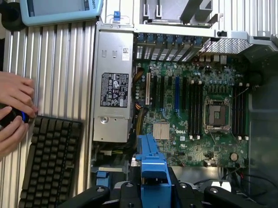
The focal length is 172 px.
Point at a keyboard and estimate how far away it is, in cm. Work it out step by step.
Location: (47, 164)
Opposite edges: (27, 160), (74, 169)
Size in the image = √((74 - 27)² + (169 - 160)²) = 48 px
Real size ≈ 12.1 cm
Distance = focal length × real size / size in the image = 172 × 12.1 / 48 = 43.4 cm
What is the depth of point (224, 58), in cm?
45.5
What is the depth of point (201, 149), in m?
0.470
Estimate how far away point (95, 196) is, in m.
0.086
